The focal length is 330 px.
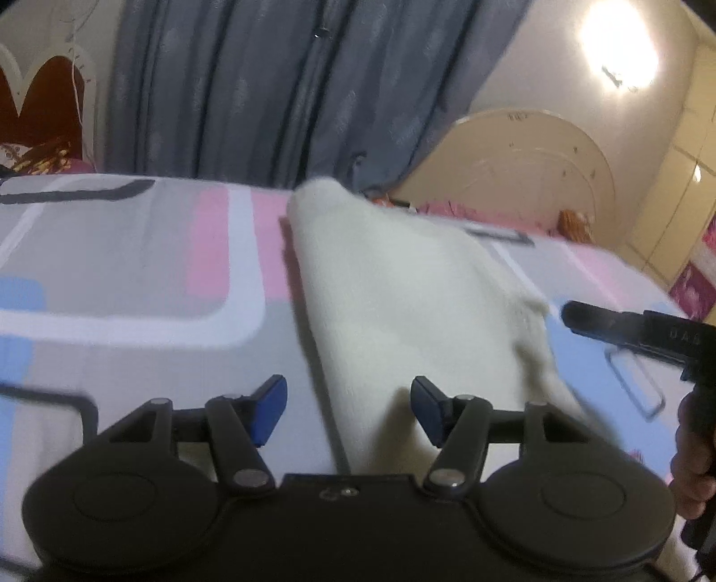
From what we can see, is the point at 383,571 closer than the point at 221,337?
Yes

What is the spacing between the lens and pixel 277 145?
1042 mm

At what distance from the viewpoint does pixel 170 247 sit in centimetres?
21.8

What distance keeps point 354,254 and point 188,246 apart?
0.127 m

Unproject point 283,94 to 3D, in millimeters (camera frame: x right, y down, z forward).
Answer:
(-225, -698, 929)

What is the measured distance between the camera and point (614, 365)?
0.286 m

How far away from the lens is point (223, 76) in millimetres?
793

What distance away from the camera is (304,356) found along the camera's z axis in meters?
0.183

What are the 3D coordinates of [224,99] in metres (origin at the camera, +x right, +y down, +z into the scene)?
(-0.402, -0.649, 0.849)

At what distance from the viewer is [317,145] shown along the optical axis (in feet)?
3.337

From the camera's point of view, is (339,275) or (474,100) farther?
(474,100)

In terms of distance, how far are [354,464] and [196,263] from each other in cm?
17.0

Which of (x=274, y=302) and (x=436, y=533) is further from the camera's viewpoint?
(x=274, y=302)

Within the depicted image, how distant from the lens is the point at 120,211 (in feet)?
0.766

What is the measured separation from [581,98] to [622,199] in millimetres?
857

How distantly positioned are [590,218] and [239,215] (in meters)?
2.065

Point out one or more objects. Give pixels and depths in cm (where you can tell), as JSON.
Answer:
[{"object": "cream garment", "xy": [403, 291]}, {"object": "bed", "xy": [134, 278], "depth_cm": 18.6}, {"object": "bright wall lamp", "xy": [622, 54]}, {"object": "cream arched headboard", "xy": [528, 157], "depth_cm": 126.1}]

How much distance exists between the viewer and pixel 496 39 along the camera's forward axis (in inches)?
32.02
